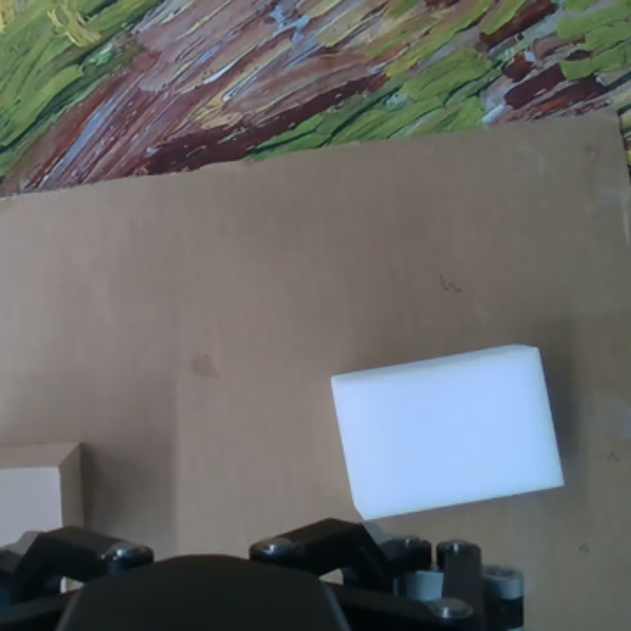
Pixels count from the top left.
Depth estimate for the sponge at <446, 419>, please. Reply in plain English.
The sponge at <446, 419> sits 38 centimeters from the camera.

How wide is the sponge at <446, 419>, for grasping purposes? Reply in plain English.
The sponge at <446, 419> has a width of 7 centimeters.

